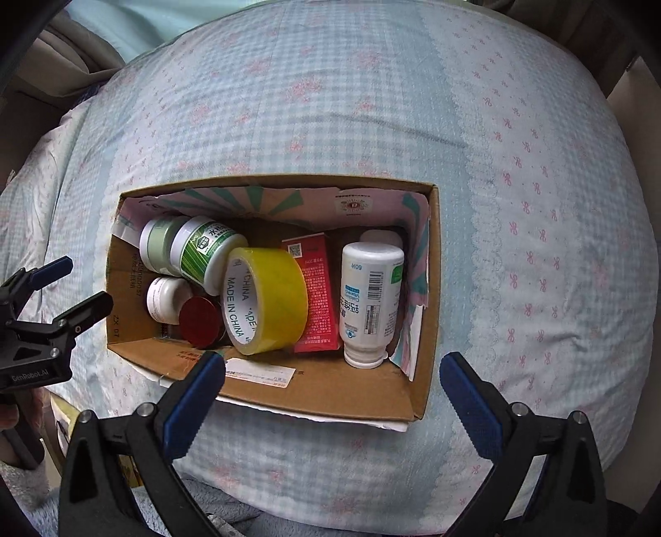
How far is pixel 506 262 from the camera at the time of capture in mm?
233

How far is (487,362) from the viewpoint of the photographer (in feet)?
0.76

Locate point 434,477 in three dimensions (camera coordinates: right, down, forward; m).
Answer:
(0.128, 0.241, 0.224)

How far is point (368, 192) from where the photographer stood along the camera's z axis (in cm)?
17.4

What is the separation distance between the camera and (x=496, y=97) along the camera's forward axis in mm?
225

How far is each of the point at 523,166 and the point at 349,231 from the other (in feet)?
0.80

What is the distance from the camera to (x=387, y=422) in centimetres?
15.5

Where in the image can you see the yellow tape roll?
[264, 299]

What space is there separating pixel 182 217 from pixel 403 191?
223mm

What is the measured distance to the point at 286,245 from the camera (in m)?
0.23

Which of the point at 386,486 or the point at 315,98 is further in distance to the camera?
the point at 315,98

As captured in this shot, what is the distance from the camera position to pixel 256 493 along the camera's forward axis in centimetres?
25.4

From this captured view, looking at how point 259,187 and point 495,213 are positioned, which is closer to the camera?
point 259,187

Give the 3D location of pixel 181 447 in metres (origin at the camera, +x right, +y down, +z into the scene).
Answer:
(-0.053, 0.059, 0.064)

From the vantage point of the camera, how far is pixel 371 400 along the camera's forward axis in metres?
0.17

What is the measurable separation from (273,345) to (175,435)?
13.9 centimetres

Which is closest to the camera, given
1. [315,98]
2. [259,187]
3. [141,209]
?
[259,187]

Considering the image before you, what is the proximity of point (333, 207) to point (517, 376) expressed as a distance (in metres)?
0.28
